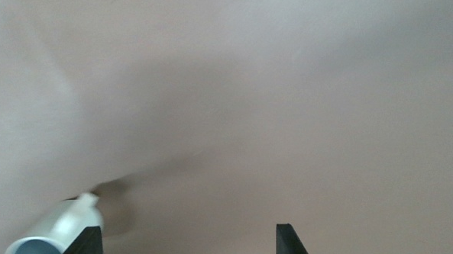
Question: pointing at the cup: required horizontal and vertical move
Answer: 7.9 inches to the left and 4.7 inches down.

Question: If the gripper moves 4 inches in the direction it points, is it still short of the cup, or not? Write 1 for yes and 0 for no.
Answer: 1

